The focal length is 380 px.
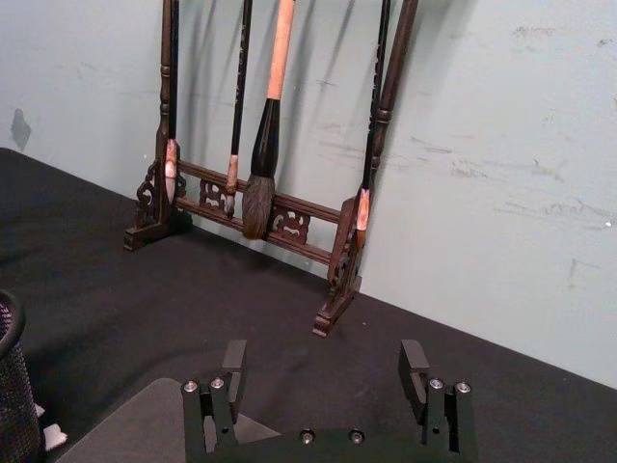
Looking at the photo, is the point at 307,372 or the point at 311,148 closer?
the point at 307,372

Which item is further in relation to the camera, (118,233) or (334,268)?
(118,233)

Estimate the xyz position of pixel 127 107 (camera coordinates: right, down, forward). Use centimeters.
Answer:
(-25.9, -18.0, 54.7)

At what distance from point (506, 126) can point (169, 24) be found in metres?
0.33

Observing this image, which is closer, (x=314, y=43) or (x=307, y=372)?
(x=307, y=372)

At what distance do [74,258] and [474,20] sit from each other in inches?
17.98

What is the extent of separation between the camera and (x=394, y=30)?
0.33m

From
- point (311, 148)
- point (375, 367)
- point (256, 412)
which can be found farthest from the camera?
point (311, 148)

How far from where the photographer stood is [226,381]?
0.464 feet

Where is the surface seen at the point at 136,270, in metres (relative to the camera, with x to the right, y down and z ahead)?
(-0.185, 0.042, 0.412)

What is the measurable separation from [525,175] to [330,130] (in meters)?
0.19

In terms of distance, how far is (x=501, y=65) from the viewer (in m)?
0.31

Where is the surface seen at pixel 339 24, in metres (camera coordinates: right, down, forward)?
(0.033, -0.202, 0.367)

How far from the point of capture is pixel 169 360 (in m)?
0.30

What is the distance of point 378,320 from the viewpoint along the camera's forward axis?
393mm

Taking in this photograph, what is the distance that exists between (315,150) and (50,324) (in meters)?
0.30

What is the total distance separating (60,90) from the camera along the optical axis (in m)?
0.61

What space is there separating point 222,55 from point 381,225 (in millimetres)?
271

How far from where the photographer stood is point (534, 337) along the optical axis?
0.36 m

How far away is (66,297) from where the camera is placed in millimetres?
352

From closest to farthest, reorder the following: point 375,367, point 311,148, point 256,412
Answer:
point 256,412 → point 375,367 → point 311,148

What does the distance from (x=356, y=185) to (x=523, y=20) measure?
0.655 feet

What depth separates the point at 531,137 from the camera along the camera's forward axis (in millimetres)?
318
